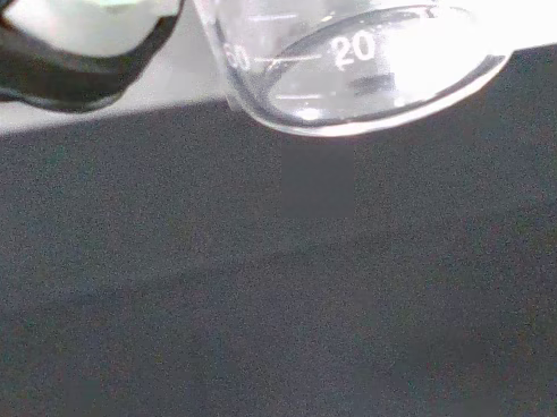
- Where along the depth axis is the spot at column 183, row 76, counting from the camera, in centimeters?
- 88.6 centimeters
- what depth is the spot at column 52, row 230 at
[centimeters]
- 51.9 centimeters
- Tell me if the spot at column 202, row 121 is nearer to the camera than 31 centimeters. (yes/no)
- no
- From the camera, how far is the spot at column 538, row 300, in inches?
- 15.5 inches
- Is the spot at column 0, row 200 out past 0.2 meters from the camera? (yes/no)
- yes
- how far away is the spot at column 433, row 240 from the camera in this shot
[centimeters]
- 45.7 centimeters
